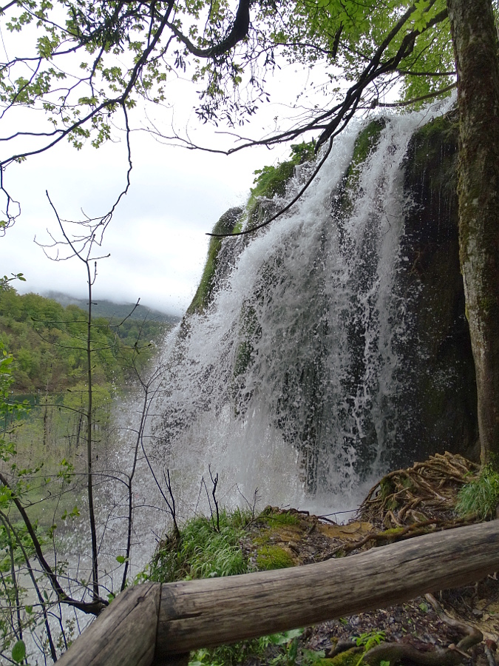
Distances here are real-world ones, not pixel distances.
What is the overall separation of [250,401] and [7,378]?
3.93 metres

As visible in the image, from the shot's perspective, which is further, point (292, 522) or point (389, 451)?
point (389, 451)

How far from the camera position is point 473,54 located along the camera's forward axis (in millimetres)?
3410

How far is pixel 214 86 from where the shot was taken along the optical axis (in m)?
5.63

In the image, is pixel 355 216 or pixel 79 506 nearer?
pixel 355 216

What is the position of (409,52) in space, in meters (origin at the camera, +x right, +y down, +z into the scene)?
(1.77, -3.12, 4.49)

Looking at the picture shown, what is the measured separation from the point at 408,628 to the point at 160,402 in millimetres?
6591

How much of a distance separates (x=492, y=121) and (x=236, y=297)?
4881 millimetres

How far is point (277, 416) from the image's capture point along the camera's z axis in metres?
6.93

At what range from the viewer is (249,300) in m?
7.31

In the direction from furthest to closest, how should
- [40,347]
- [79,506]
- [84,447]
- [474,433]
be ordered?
1. [40,347]
2. [84,447]
3. [79,506]
4. [474,433]

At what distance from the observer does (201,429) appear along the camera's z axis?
7711mm

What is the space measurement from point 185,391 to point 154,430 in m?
1.13

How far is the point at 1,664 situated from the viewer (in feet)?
7.62

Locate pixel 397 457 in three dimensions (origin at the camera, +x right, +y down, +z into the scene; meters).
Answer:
(2.25, 1.89, 6.14)

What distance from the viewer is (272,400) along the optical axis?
6.97 metres

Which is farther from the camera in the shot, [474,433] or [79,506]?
[79,506]

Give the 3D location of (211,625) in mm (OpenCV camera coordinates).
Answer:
(-115, 876, 1212)

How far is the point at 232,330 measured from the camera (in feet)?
24.7

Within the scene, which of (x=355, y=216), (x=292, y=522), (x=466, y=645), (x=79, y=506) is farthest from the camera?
(x=79, y=506)

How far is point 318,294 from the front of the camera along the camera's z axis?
6.92 m

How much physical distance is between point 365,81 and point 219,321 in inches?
189

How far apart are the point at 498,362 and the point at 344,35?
680 centimetres
